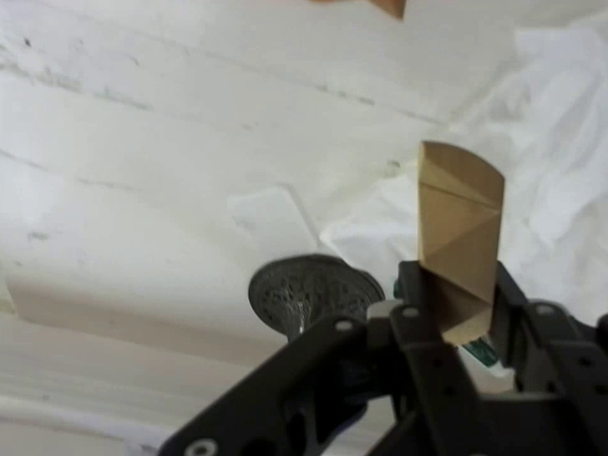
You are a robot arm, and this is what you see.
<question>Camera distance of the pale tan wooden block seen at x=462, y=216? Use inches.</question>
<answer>5.8in</answer>
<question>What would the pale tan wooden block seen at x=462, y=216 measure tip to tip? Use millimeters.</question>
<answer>65mm</answer>
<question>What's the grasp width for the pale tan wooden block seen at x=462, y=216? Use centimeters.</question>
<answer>2.6cm</answer>
